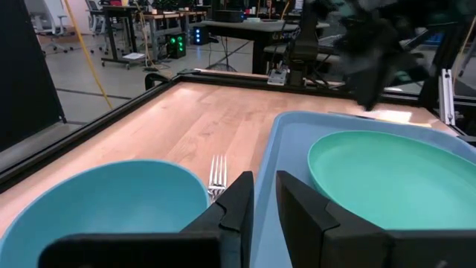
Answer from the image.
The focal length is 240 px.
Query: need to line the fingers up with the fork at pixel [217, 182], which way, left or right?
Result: For the fork at pixel [217, 182], it's left.
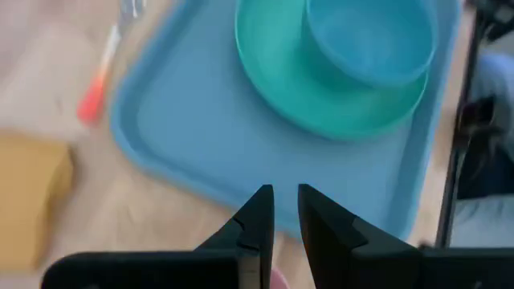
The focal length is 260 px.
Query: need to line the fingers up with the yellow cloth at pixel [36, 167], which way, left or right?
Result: For the yellow cloth at pixel [36, 167], it's left.
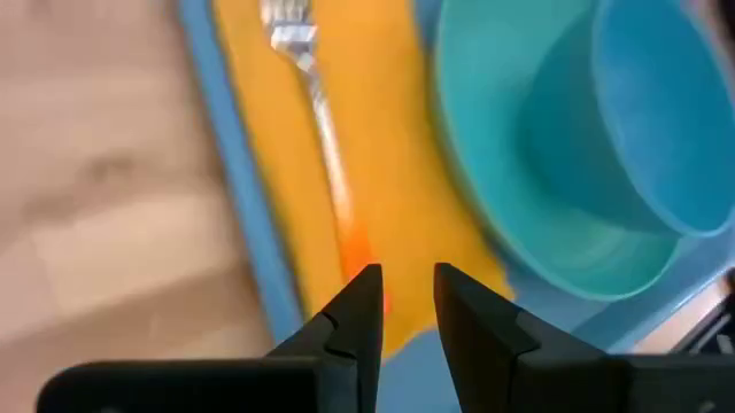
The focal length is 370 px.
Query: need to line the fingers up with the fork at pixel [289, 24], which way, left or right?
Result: For the fork at pixel [289, 24], it's left.
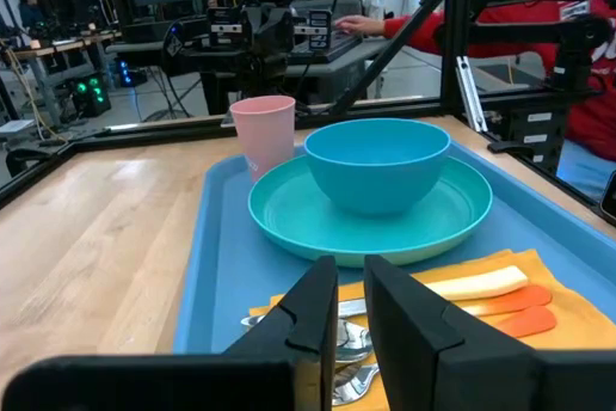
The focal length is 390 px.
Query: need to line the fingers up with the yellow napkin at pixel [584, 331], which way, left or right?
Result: For the yellow napkin at pixel [584, 331], it's right.
